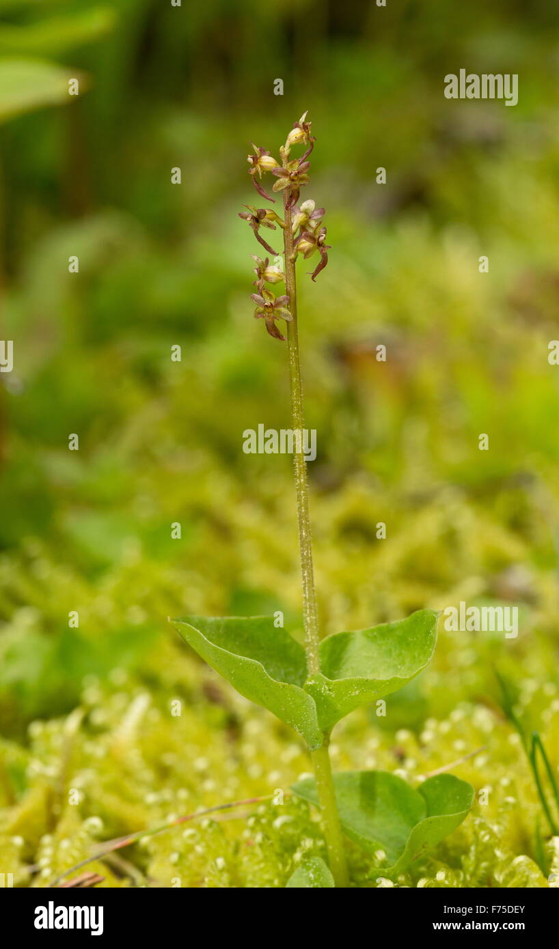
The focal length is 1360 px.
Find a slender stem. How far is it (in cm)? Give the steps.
Pixel: (306, 564)
Edge pixels: (283, 194), (340, 883)
Apparent size = √((340 - 283)² + (883 - 194)²) = 691 px
True size ≈ 8.1 cm
Depth = focal length × true size / apparent size = 1360 × 8.1 / 691 = 15.9 cm
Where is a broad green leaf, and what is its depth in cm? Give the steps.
Pixel: (396, 812)
Edge pixels: (293, 790), (462, 818)
Apparent size = √((462 - 293)² + (818 - 790)²) = 171 px
True size ≈ 2.1 cm
Depth = focal length × true size / apparent size = 1360 × 2.1 / 171 = 16.7 cm
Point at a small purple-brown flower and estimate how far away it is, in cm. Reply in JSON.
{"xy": [260, 167], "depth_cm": 15.3}
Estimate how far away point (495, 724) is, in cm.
20.9
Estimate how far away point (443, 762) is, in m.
0.193
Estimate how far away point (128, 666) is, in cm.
23.0
